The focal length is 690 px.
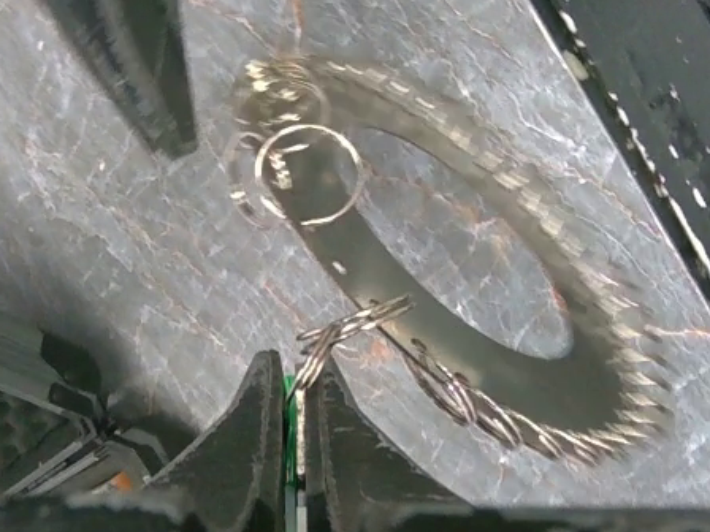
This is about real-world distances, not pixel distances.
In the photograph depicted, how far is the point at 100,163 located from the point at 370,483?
0.33 metres

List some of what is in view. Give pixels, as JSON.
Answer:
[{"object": "keyring", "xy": [268, 157]}]

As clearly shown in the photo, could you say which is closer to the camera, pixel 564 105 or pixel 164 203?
pixel 564 105

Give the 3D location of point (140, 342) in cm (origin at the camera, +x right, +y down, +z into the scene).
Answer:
(-12.6, 4.5, 39.3)

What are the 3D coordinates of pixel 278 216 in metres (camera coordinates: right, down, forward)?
(-0.038, -0.024, 0.336)

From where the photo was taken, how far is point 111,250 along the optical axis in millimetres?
382

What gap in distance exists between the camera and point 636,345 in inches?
11.45

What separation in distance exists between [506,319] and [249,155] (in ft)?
0.47

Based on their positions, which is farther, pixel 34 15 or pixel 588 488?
pixel 34 15

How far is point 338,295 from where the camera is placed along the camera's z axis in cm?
33.6

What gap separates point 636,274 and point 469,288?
2.67 inches

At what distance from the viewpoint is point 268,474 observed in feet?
0.27

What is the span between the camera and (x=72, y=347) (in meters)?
0.35

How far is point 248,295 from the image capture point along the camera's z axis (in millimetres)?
356

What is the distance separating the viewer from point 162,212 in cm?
36.2

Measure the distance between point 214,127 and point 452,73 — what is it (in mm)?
120

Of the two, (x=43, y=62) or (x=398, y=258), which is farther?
(x=43, y=62)

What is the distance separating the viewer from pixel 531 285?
30.0 cm
